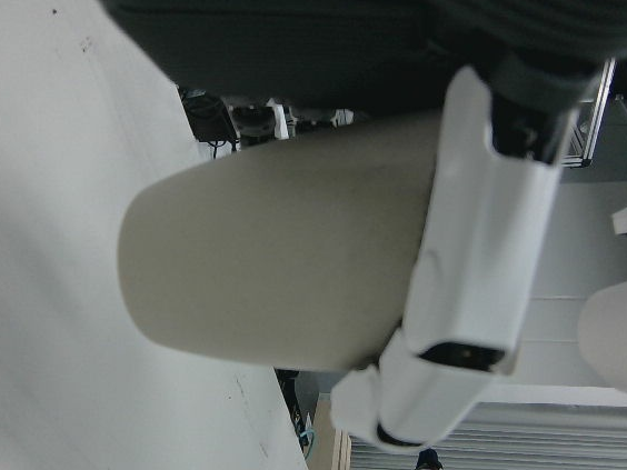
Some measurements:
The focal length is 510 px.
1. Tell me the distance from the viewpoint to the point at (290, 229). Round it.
Around 0.11m.
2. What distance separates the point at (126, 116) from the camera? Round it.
0.50m, roughly.
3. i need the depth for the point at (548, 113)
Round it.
Around 0.07m.
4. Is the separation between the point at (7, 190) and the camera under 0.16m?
No.
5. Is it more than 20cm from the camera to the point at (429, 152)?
No.
